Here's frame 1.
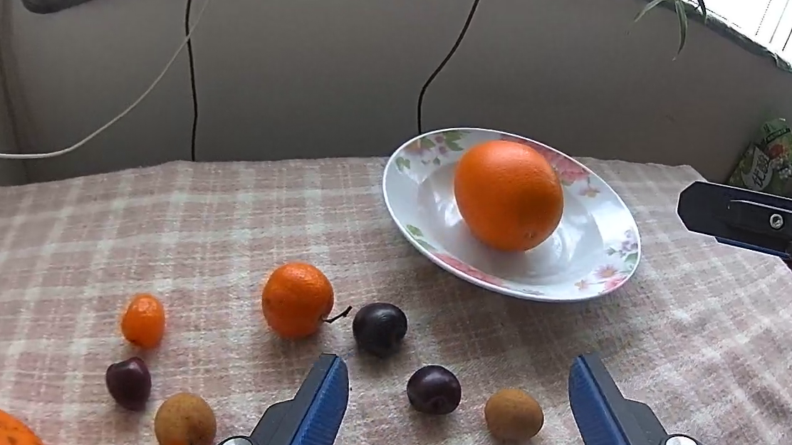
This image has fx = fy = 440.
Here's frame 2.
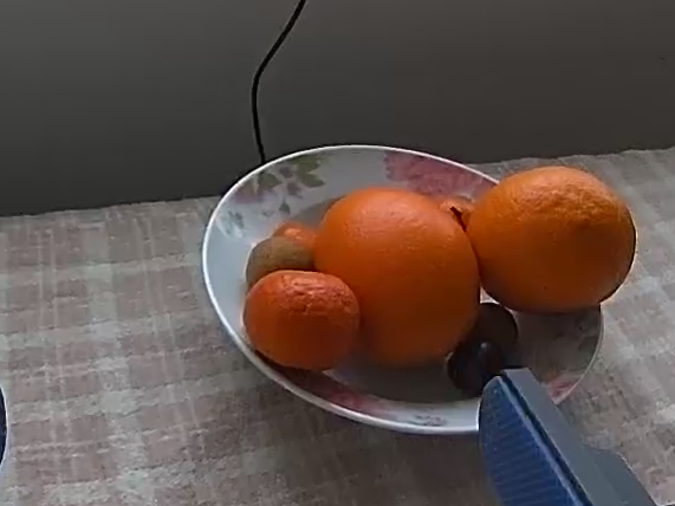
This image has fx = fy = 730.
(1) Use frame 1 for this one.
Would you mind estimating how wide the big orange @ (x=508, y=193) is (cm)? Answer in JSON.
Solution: {"value_cm": 6.5}
